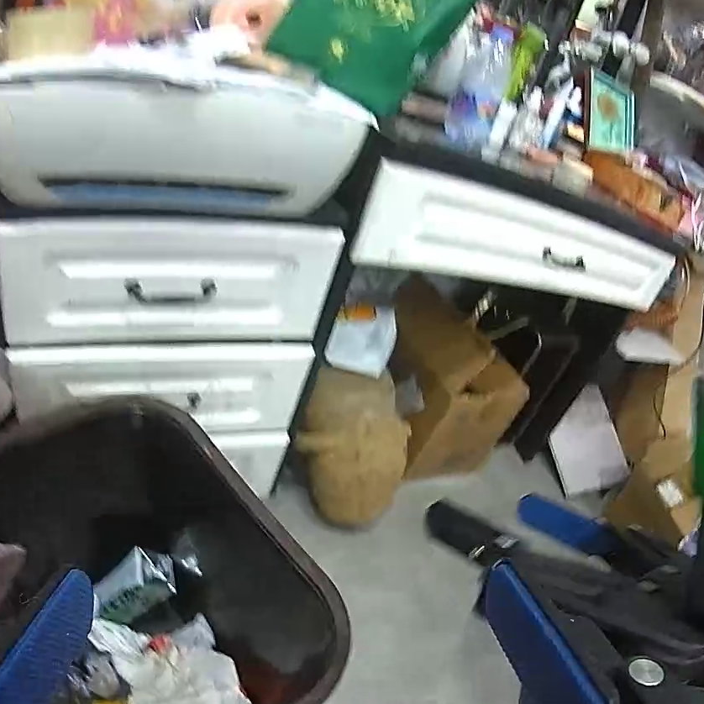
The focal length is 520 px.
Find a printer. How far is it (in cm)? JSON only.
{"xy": [171, 128], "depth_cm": 43.6}
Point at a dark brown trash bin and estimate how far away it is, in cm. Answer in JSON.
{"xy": [328, 596], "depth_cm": 34.3}
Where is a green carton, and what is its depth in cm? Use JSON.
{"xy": [136, 582], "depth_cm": 51.6}
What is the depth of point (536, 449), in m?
1.315
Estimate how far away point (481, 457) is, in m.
1.230
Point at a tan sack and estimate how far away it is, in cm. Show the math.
Position in the image: (354, 453)
Edge pixels: (342, 528), (358, 373)
Size in pixels = √((358 − 342)² + (528 − 373)²) = 156 px
Actual size ≈ 31.0 cm
Distance = focal length × actual size ÷ size in pixels = 520 × 31.0 ÷ 156 = 103.3 cm
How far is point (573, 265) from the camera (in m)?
0.778
